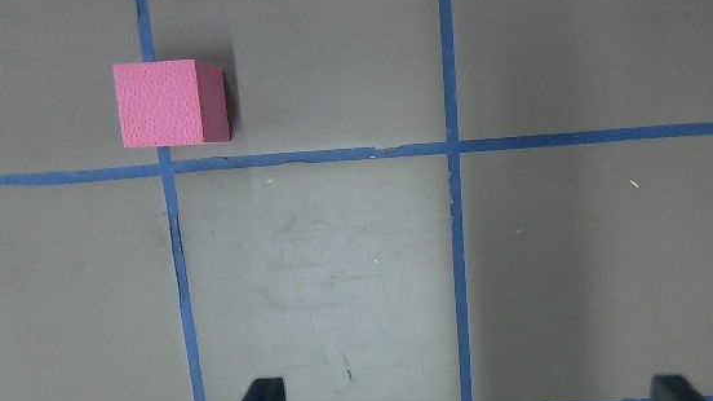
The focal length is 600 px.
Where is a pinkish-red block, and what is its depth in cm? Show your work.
Pixel: (169, 102)
Endpoints: (118, 107), (227, 99)
Apparent size = √((227 − 118)² + (107 − 99)²) = 109 px
True size ≈ 8.1 cm
Depth = focal length × true size ÷ apparent size = 600 × 8.1 ÷ 109 = 44.6 cm
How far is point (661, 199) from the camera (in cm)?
50.1
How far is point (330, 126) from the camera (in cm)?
49.6
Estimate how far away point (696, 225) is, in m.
0.505
